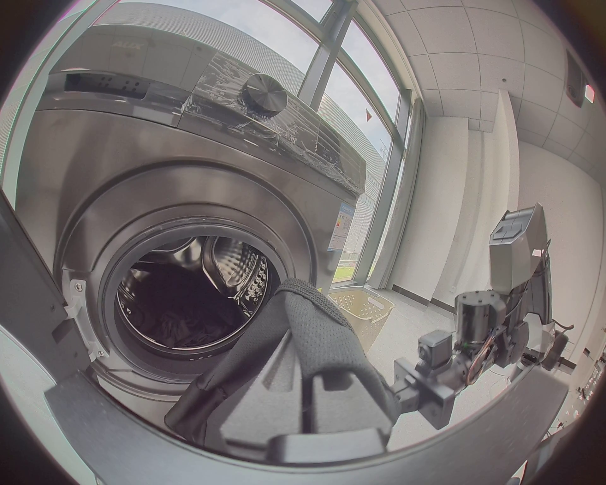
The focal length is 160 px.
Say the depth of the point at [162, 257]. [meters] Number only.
0.372
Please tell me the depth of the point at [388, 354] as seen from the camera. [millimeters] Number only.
851
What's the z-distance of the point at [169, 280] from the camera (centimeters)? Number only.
39.9
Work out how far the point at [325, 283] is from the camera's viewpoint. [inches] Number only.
15.8
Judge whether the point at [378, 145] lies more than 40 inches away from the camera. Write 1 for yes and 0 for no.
1
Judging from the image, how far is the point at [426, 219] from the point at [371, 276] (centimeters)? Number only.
106.6
